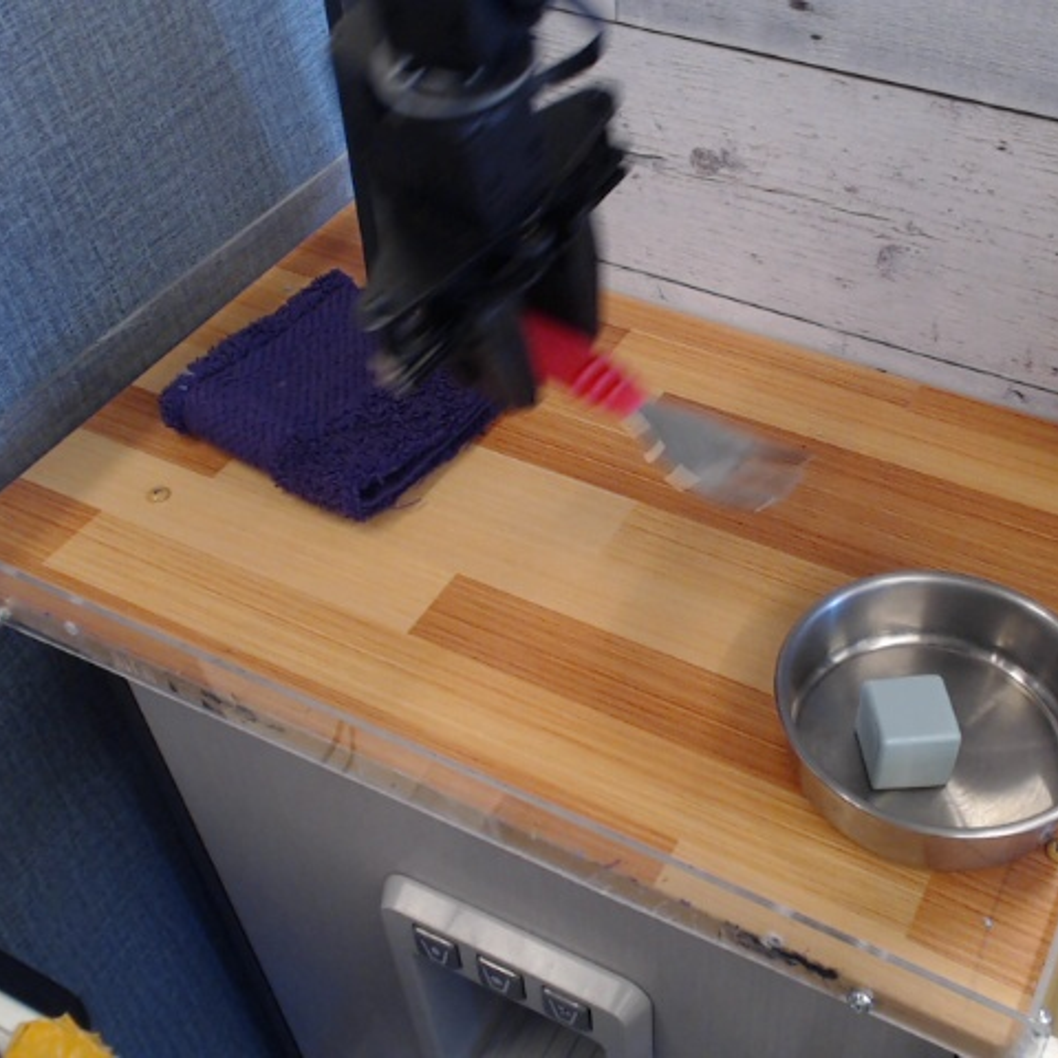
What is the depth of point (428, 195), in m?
0.348
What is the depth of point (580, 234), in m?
0.379
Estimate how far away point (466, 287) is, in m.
0.360
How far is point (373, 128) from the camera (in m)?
0.340
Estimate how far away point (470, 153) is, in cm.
32.7
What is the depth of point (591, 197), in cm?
37.9
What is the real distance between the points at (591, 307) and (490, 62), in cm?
10.4
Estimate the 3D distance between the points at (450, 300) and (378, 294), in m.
0.021
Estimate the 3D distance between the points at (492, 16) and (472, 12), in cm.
1.0
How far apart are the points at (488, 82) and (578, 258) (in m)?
0.077
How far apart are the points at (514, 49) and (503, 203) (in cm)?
4.1
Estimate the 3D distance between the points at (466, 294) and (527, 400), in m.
0.048
